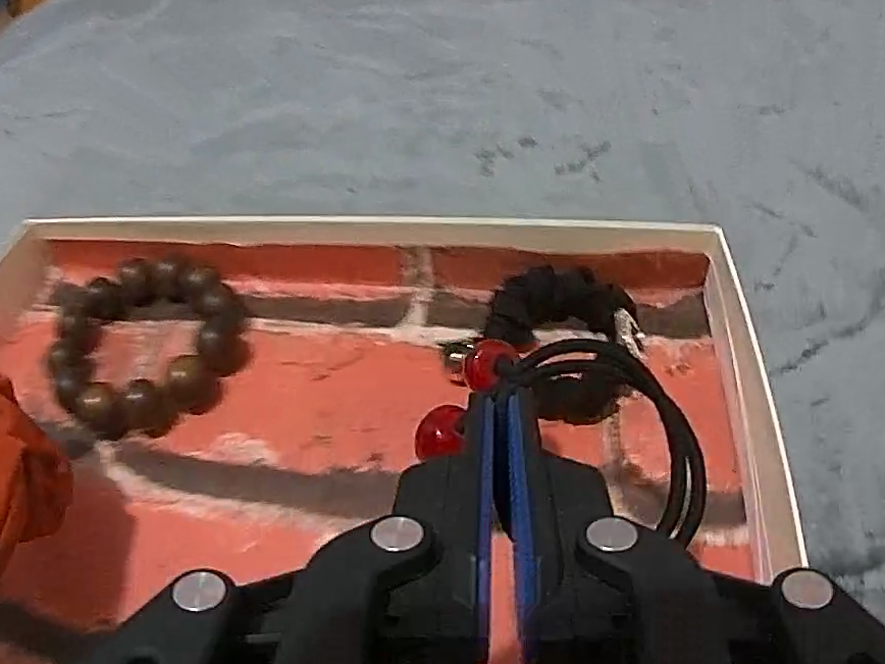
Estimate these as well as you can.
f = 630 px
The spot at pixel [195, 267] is 19 millimeters above the bed.
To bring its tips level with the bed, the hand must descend 74 millimeters.
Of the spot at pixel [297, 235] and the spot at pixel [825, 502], the spot at pixel [825, 502] is lower.
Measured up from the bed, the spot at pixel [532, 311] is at 15 millimeters.
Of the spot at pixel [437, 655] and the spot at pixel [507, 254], the spot at pixel [507, 254] is lower.
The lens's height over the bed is 190 millimeters.
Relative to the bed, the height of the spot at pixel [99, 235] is 28 millimeters.
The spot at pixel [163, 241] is 25 millimeters above the bed.
